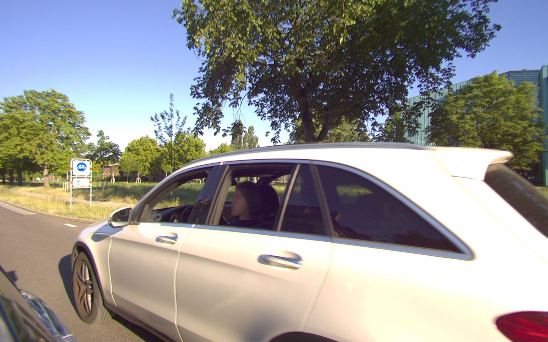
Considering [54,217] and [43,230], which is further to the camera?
[54,217]

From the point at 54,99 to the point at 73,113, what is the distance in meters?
2.39

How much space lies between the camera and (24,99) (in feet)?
112

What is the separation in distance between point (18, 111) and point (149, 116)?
2817cm

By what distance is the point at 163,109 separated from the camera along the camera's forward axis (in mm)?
16455

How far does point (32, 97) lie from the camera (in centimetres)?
3423

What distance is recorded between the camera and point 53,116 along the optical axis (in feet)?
117

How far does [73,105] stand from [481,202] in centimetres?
4563

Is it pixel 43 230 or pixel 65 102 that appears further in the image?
pixel 65 102

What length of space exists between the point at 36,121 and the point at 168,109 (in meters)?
28.6

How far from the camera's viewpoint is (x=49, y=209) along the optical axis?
459 inches

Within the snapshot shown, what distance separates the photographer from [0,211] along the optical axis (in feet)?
41.4

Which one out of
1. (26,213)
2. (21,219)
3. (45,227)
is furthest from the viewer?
(26,213)

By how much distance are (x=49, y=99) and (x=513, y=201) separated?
4490cm

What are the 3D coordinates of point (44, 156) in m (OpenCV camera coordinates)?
(-26.35, -1.57, 33.28)

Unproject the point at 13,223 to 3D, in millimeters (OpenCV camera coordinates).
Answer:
(-8434, 1702, 9363)

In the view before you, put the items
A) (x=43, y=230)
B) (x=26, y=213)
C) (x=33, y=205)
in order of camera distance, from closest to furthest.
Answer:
(x=43, y=230) → (x=26, y=213) → (x=33, y=205)

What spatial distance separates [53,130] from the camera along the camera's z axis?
36041mm

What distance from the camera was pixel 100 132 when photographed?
24.1 meters

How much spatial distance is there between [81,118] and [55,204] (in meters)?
28.0

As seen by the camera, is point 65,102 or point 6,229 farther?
point 65,102

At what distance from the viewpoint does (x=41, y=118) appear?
33.3m

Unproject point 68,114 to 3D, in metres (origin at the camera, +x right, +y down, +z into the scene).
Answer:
(-25.14, -6.68, 35.54)
